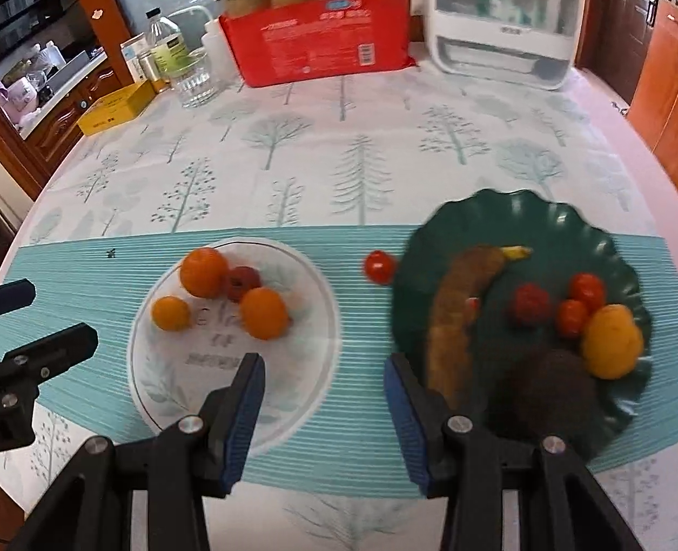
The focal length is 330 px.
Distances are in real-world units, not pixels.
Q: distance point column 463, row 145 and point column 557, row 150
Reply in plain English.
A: That's roughly 13.6 centimetres.
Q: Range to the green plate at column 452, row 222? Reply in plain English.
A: It's 27.0 centimetres away.
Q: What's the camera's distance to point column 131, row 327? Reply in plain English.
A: I'd say 27.7 centimetres.
